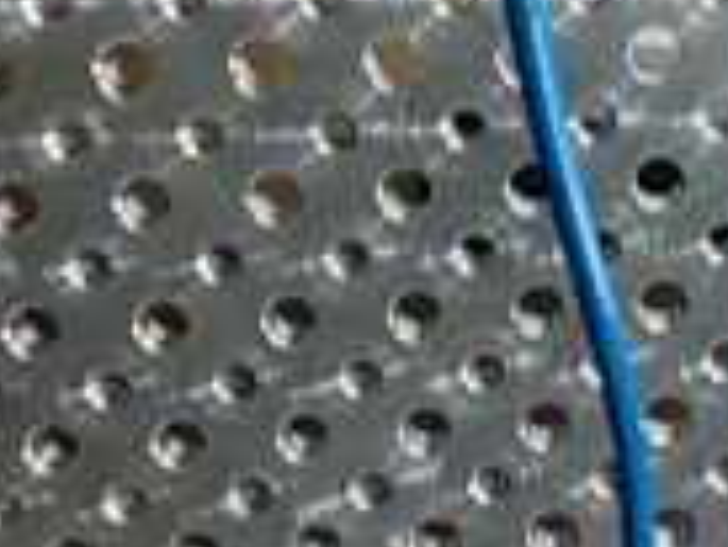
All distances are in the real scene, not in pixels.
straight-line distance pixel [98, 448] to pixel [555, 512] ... 7.5 cm
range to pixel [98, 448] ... 27.2 cm
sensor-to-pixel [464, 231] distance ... 25.7 cm
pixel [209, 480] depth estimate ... 27.2 cm
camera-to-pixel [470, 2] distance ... 24.9 cm
